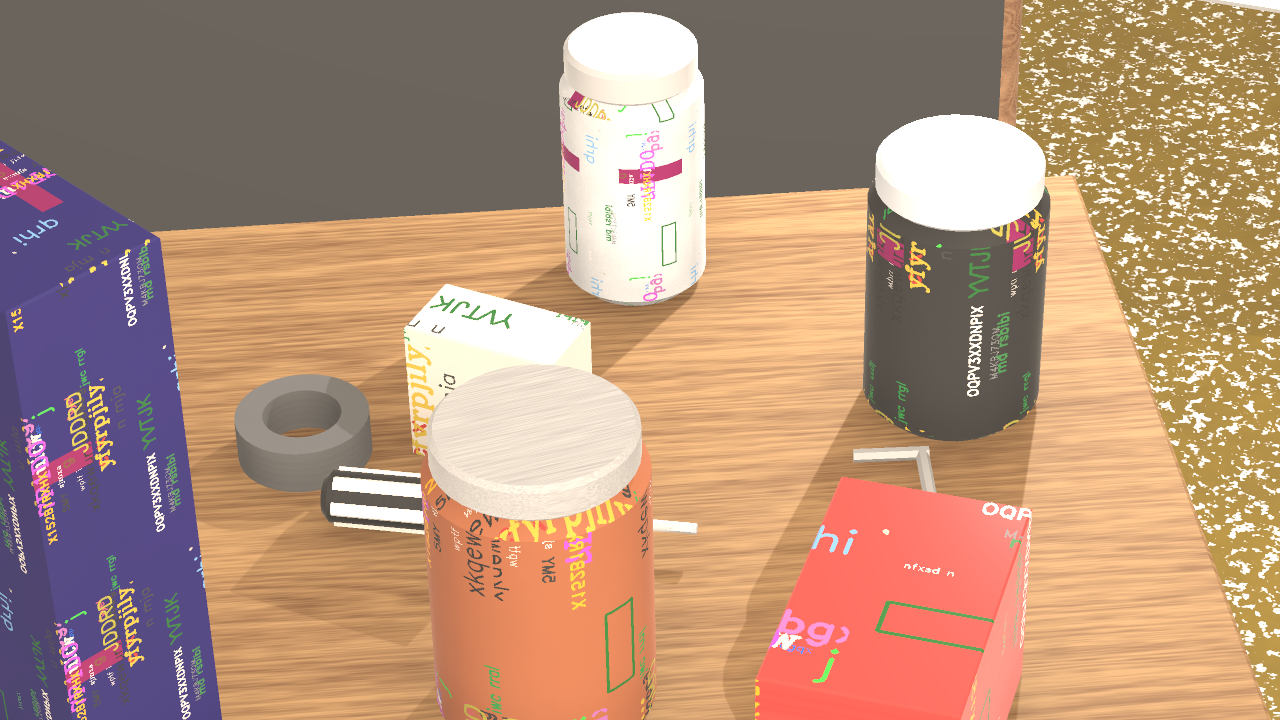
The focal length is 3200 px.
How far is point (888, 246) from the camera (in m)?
1.254
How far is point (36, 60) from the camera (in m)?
1.648
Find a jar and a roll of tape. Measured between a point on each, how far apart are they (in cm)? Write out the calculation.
Jar: at (633, 158), depth ~ 133.2 cm
Roll of tape: at (299, 411), depth ~ 131.0 cm
Difference in the image plane ~ 17.2 cm
Depth difference = 133.2 - 131.0 = 2.2 cm
Straight-line distance = sqrt(difference in the image plane**2 + depth difference**2) = sqrt(17.2**2 + 2.2**2) = 17.3 cm
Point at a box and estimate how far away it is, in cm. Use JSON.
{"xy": [903, 611], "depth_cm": 109.1}
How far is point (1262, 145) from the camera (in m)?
2.737
